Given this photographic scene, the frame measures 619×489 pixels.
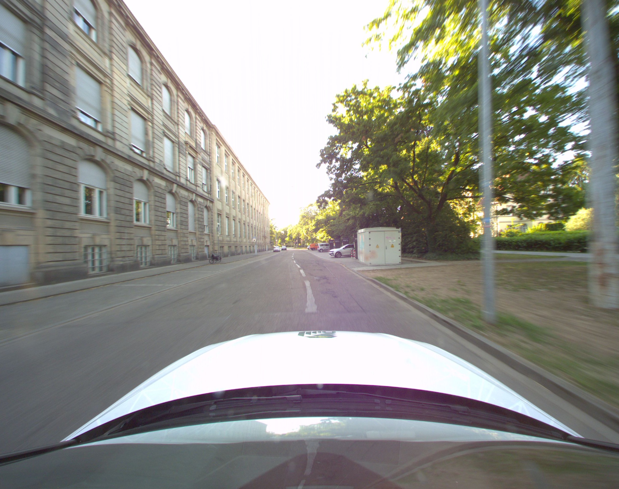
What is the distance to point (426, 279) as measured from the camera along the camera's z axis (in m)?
8.43

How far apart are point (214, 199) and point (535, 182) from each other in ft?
92.4

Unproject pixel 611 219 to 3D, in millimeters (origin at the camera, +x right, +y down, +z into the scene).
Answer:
(5522, -438, 4296)

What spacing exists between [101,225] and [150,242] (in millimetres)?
3873

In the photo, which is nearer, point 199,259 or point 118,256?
point 118,256

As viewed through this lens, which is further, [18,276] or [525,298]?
[18,276]

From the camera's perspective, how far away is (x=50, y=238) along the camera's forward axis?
949cm

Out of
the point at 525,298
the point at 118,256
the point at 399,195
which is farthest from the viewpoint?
the point at 399,195

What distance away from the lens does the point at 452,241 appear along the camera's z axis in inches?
635

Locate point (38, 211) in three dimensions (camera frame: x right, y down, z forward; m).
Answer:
(-10.95, -1.22, 9.22)

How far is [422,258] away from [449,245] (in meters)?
2.12

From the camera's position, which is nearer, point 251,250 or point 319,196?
point 319,196

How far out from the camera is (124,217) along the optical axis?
44.3 feet

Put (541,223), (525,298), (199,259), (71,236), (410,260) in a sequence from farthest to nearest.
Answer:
(541,223), (199,259), (410,260), (71,236), (525,298)

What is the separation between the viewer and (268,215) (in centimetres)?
7648

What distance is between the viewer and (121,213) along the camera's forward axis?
13322mm

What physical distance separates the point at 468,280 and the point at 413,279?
5.66ft

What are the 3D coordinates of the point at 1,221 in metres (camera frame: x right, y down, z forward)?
(-10.99, -0.75, 8.15)

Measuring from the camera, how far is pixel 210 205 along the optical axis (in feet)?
88.0

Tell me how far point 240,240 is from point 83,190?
28.2 meters

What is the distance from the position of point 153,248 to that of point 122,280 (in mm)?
6361

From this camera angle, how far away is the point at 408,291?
22.3ft

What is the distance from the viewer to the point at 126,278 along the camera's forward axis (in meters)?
11.1
